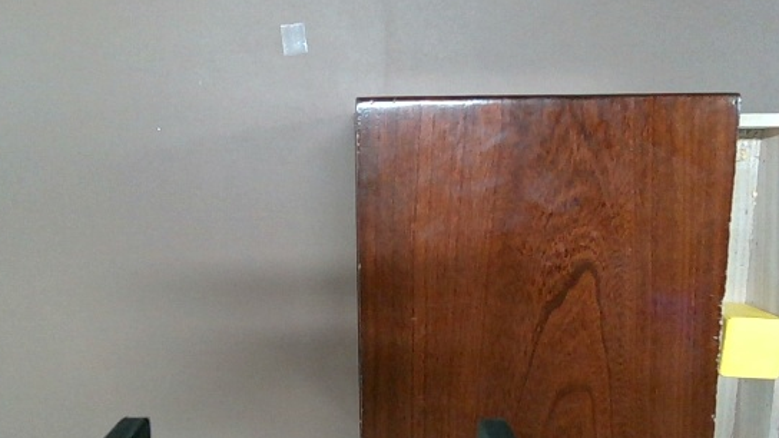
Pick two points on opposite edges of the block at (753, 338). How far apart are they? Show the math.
Physical span: about 5.5 cm
Edges: (751, 378), (756, 308)
Apparent span = sqrt((756 - 751)^2 + (378 - 308)^2) = 70 px
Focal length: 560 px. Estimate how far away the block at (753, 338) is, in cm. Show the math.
Depth = focal length * physical span / apparent span = 560 * 5.5 / 70 = 44.0 cm
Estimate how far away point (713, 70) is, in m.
0.56
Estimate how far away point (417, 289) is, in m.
0.38
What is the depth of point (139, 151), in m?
0.57
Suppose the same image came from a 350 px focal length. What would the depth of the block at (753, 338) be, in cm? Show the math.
Depth = focal length * physical span / apparent span = 350 * 5.5 / 70 = 27.5 cm
